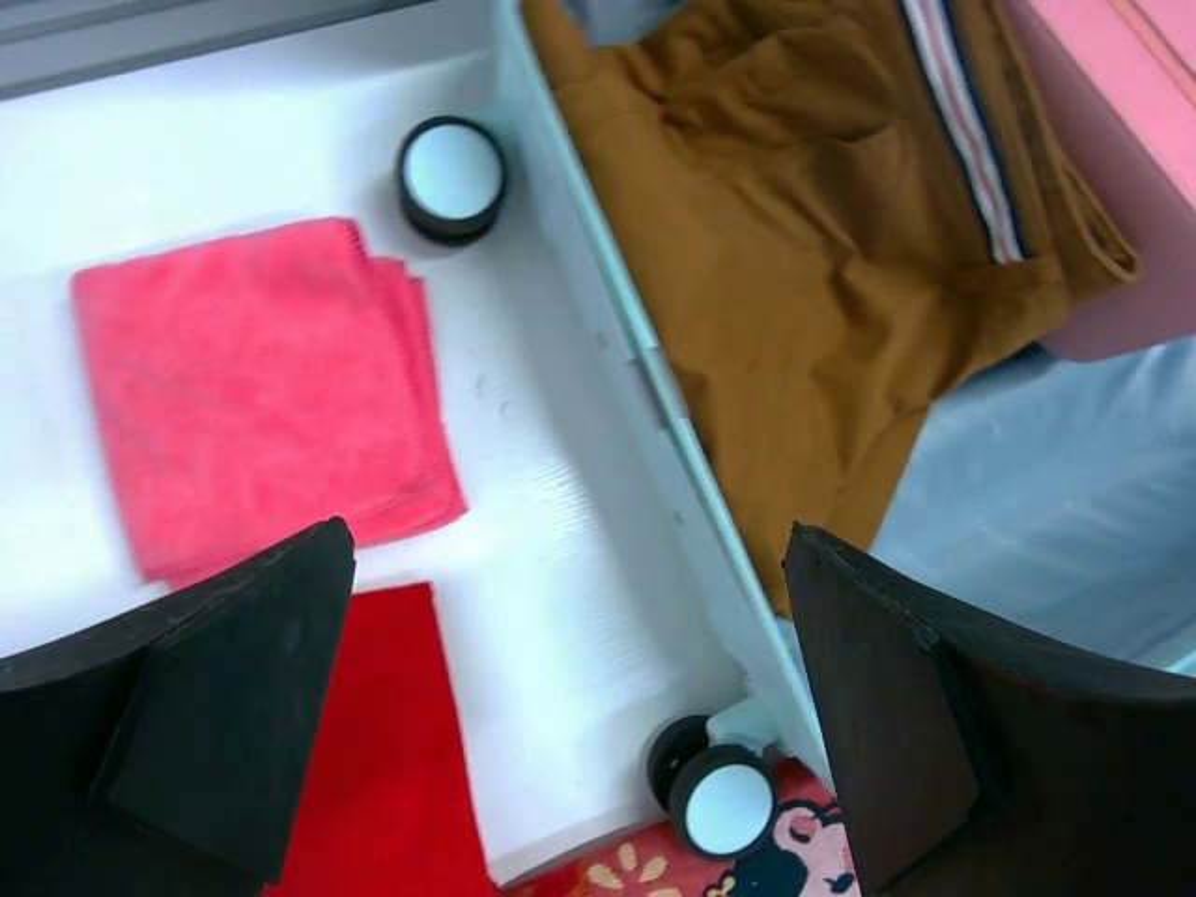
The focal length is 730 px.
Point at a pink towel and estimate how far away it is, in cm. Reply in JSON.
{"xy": [262, 384], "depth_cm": 34.1}
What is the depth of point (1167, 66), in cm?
31.4
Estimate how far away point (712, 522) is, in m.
0.29
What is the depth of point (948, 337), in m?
0.38
